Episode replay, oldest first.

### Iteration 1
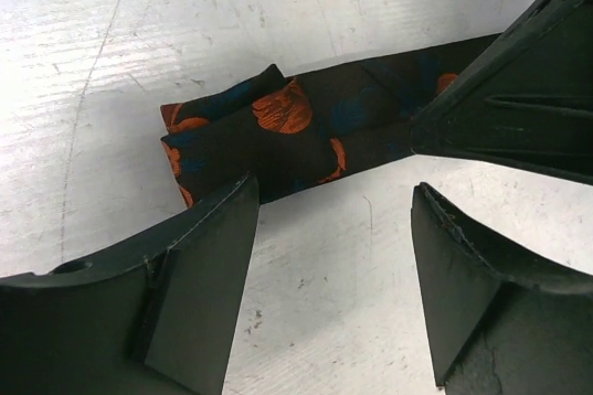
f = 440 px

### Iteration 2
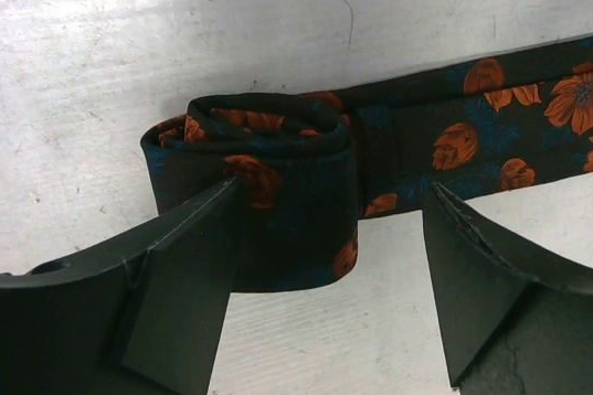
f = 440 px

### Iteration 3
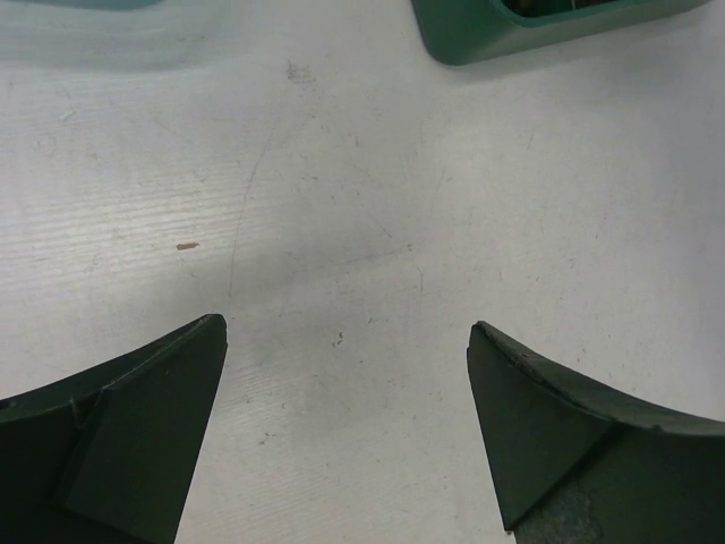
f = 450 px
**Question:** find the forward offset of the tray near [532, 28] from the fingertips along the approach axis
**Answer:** Approx. 194 mm

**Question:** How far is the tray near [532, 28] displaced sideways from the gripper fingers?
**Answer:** Right 102 mm

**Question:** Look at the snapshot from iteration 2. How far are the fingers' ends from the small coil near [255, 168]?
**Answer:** Approx. 27 mm

